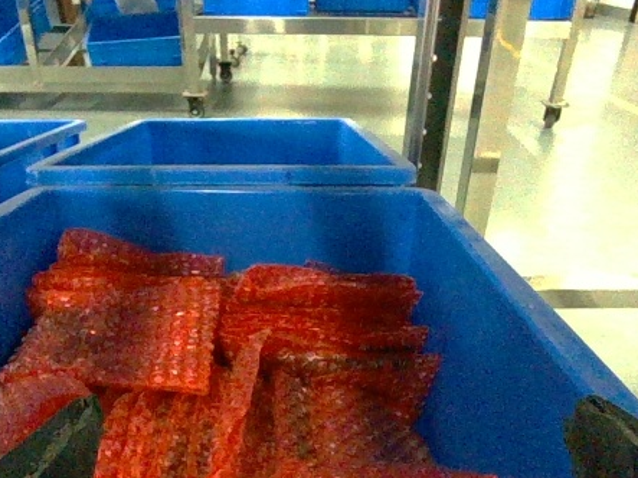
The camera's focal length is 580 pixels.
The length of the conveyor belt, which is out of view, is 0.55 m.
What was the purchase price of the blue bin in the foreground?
The photograph cannot tell.
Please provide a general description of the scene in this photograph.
Several folded pieces of translucent red material with a bubbled texture lie inside a blue plastic bin. Other blue containers are visible behind it, some of them on metal racks with caster wheels. The floor in the background is pale and shiny.
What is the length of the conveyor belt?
The stated length of the conveyor belt is 0.55 m.
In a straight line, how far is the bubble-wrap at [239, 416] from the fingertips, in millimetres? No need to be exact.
225 mm.
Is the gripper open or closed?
The gripper appears to be open, as its two dark tips are far apart.
